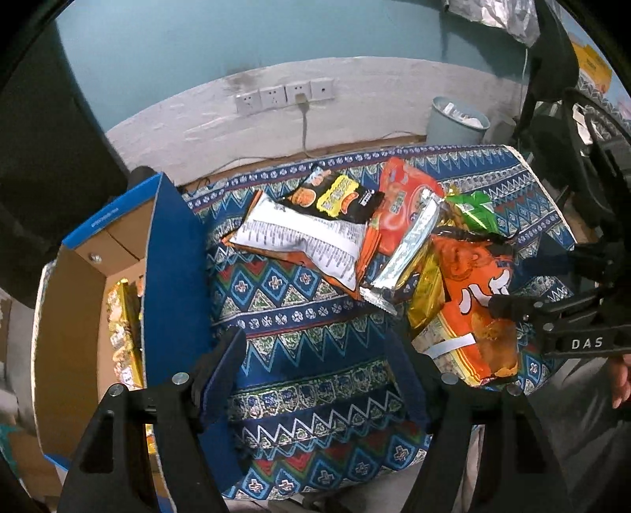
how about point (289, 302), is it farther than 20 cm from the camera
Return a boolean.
True
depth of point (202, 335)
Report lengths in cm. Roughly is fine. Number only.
21
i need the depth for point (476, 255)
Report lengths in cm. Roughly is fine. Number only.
18
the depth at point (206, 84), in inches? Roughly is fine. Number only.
22
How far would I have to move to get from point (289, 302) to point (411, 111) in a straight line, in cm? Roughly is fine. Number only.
97
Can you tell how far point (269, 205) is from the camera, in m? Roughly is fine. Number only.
0.24
